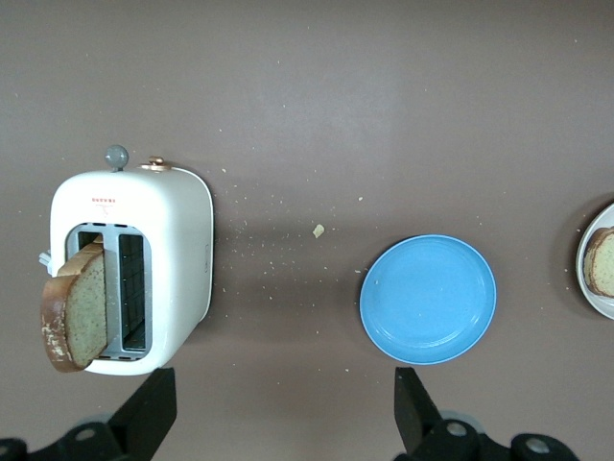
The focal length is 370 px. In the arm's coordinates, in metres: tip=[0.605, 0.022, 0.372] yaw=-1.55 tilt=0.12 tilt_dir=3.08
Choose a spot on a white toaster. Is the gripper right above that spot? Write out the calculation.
White toaster: at (150, 210)
Spot straight below the gripper: (305, 222)
Error right in the image ≈ -0.150 m
Error up in the image ≈ 0.044 m
Image right, in the arm's axes = (cos(yaw), sin(yaw)) = (cos(-1.55), sin(-1.55)) = (0.021, -1.000)
Image up, in the arm's axes = (-sin(yaw), cos(yaw)) = (1.000, 0.021)
Move = error right × image right + error up × image up = -0.150 × (0.021, -1.000) + 0.044 × (1.000, 0.021) = (0.041, 0.151) m
Goal = tip + move = (0.605, 0.022) + (0.041, 0.151) = (0.646, 0.173) m
Distance to move = √(0.041² + 0.151²) = 0.156 m
Lined up (within 0.02 m)? 0.156 ≥ 0.02, so no
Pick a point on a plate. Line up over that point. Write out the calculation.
Plate: at (429, 290)
Spot straight below the gripper: (305, 222)
Error right in the image ≈ 0.180 m
Error up in the image ≈ -0.104 m
Image right, in the arm's axes = (cos(yaw), sin(yaw)) = (cos(-1.55), sin(-1.55)) = (0.021, -1.000)
Image up, in the arm's axes = (-sin(yaw), cos(yaw)) = (1.000, 0.021)
Move = error right × image right + error up × image up = 0.180 × (0.021, -1.000) + (-0.104) × (1.000, 0.021) = (-0.100, -0.182) m
Goal = tip + move = (0.605, 0.022) + (-0.100, -0.182) = (0.505, -0.160) m
Distance to move = √((-0.100)² + (-0.182)²) = 0.208 m
Lined up to begin with (within 0.02 m)? 0.208 ≥ 0.02, so no
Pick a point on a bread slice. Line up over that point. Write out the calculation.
Bread slice: at (73, 307)
Spot straight below the gripper: (305, 222)
Error right in the image ≈ -0.202 m
Error up in the image ≈ -0.033 m
Image right, in the arm's axes = (cos(yaw), sin(yaw)) = (cos(-1.55), sin(-1.55)) = (0.021, -1.000)
Image up, in the arm's axes = (-sin(yaw), cos(yaw)) = (1.000, 0.021)
Move = error right × image right + error up × image up = -0.202 × (0.021, -1.000) + (-0.033) × (1.000, 0.021) = (-0.037, 0.201) m
Goal = tip + move = (0.605, 0.022) + (-0.037, 0.201) = (0.568, 0.223) m
Distance to move = √((-0.037)² + 0.201²) = 0.204 m
Lined up to begin with (within 0.02 m)? 0.204 ≥ 0.02, so no
